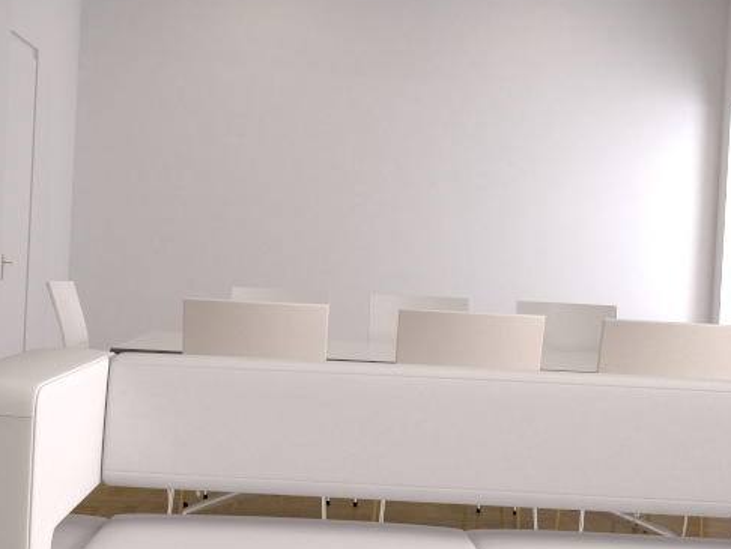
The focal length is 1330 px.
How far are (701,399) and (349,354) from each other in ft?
8.02

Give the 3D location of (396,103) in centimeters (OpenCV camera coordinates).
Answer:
(25, -138, 1075)

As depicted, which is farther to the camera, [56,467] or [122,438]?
[122,438]

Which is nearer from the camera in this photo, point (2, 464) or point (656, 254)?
point (2, 464)

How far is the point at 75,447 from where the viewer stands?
235cm

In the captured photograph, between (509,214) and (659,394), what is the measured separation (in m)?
8.13

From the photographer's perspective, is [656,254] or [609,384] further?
[656,254]

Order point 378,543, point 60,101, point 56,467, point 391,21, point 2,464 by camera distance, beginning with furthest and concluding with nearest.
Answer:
point 391,21, point 60,101, point 378,543, point 56,467, point 2,464

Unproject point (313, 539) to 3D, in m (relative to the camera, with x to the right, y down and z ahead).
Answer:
(-0.10, 0.51, 2.57)

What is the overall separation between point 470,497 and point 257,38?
8.45 meters

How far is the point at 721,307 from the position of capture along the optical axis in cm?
1061

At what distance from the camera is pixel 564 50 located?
35.4 ft

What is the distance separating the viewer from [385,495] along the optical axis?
265cm

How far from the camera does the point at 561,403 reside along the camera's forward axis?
268 centimetres

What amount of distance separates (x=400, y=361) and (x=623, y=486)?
5.81ft

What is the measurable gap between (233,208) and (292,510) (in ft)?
17.5

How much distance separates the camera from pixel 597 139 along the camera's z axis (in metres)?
10.8

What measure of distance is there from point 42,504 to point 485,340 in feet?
7.96

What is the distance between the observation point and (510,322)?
170 inches

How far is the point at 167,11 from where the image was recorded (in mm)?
10685

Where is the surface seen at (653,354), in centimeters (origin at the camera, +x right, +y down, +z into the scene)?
(93, 26, 436)

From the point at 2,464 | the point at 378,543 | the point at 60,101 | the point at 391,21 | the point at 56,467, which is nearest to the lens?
the point at 2,464

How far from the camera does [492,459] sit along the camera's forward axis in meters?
2.66
